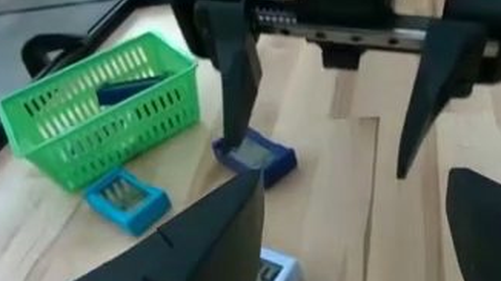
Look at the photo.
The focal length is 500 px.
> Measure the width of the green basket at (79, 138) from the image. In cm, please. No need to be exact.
Best guess: 15cm.
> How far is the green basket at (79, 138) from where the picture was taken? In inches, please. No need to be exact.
Close to 15in.
